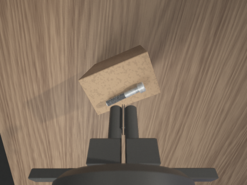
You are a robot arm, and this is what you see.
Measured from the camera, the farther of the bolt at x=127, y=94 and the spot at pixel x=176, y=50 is the spot at pixel x=176, y=50.
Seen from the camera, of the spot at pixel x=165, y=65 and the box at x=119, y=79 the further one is the spot at pixel x=165, y=65.
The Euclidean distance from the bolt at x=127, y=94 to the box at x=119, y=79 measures 2.1 centimeters.
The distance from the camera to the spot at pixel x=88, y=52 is 25.5 centimeters.
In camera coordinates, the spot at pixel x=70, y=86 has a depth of 28.2 centimeters.
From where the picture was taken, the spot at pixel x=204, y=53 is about 25.0 centimeters away.
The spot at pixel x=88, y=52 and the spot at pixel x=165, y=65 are 14.5 centimeters apart.
